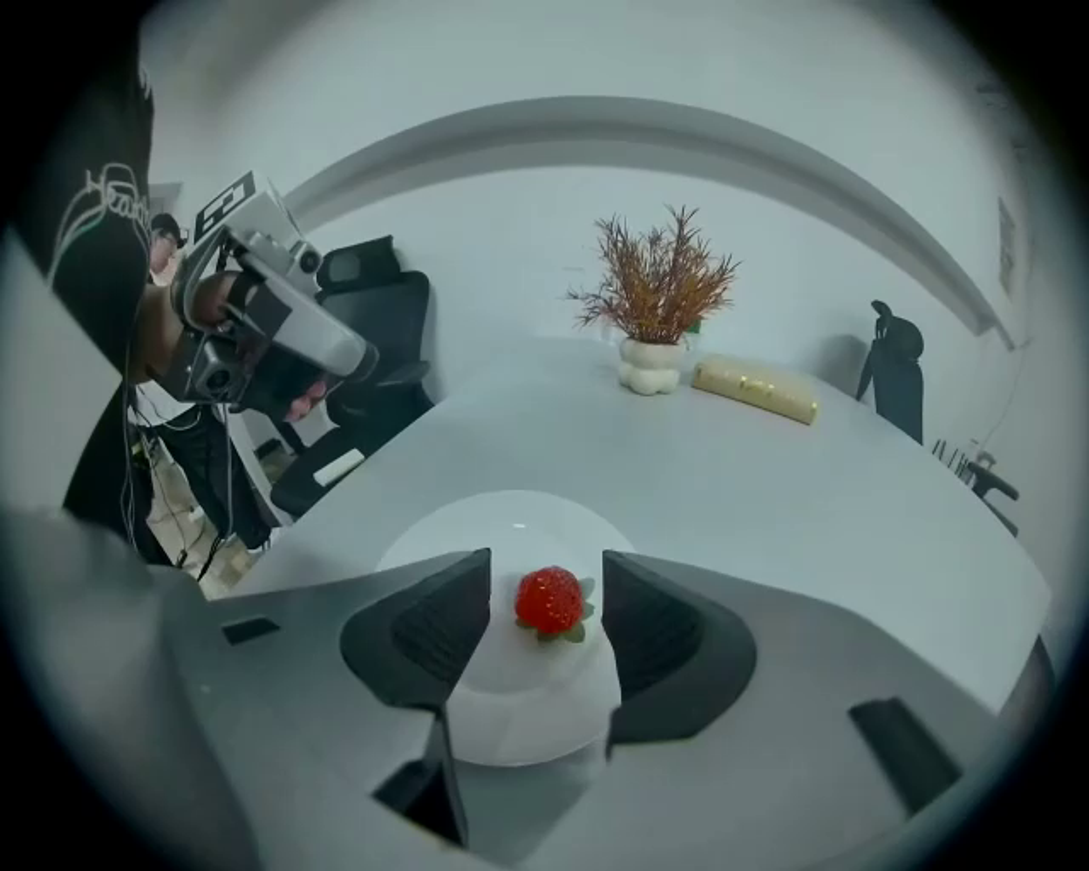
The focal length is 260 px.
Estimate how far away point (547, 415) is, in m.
0.32
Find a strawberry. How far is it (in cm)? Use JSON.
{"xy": [562, 614], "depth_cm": 10.1}
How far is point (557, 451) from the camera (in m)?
0.25
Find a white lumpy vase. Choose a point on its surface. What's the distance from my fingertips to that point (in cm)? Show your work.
Where the fingertips would meet: at (529, 551), depth ≈ 10.7 cm
White lumpy vase: at (649, 368), depth ≈ 37.2 cm
Forward = object depth - fingertip depth = 37.2 - 10.7 = 26.5 cm
Right of the fingertips ≈ 16.6 cm
Down from the fingertips ≈ -14.9 cm
Total distance = √(forward² + right² + down²) = √(26.5² + 16.6² + (-14.9)²) = 34.6 cm
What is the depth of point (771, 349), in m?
0.72
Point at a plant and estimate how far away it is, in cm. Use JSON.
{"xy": [664, 279], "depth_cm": 29.2}
